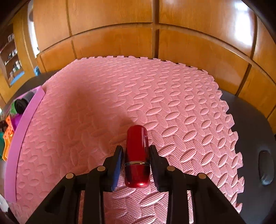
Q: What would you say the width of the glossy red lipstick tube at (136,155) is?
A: about 2.5 centimetres
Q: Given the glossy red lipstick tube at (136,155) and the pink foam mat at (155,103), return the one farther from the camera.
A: the pink foam mat
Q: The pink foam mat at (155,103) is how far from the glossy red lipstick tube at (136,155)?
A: about 10.9 centimetres
